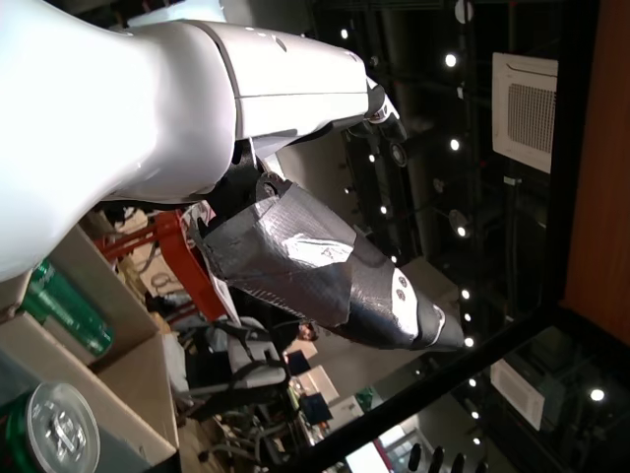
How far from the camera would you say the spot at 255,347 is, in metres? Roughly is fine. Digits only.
1.93
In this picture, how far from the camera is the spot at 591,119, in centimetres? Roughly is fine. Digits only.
53
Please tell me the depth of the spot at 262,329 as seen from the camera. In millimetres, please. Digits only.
2033
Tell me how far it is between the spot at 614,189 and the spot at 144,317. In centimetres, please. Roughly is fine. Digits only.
67
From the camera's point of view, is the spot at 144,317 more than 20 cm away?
Yes.
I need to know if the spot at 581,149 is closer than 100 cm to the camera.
Yes.
